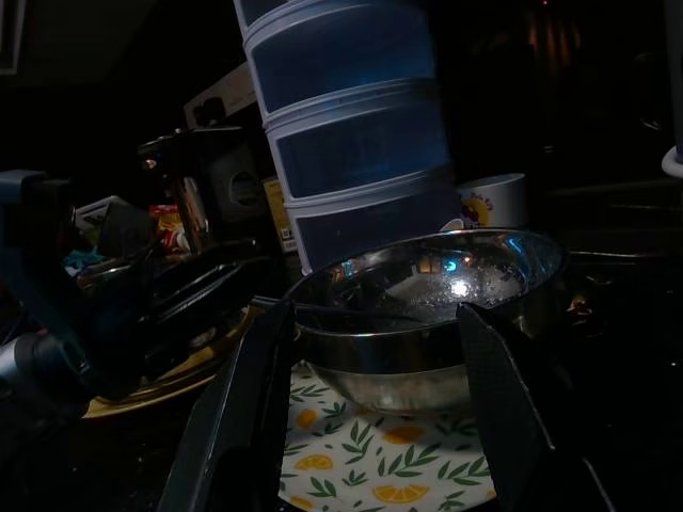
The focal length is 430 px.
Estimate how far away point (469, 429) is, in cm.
22.6
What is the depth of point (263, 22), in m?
0.492
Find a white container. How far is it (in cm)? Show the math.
Pixel: (318, 141)
Edges: (273, 157), (440, 116)
Size in the image = sqrt((440 - 273)^2 + (157 - 116)^2) = 172 px
Actual size: about 22.2 cm
Depth = focal length * actual size / size in the image = 430 * 22.2 / 172 = 55.5 cm
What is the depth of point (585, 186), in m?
0.519
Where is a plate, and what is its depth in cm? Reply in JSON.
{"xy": [352, 459], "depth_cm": 22.8}
